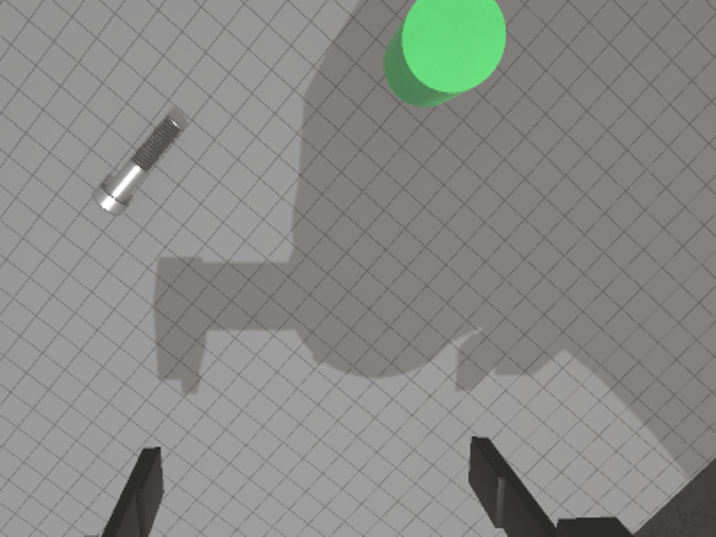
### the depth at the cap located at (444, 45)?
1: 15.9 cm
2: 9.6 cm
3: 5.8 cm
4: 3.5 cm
1

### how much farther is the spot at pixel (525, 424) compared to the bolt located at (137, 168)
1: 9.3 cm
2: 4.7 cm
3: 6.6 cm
2

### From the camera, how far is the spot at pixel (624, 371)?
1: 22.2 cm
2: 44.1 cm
1

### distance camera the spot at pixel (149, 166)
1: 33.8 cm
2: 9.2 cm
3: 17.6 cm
3

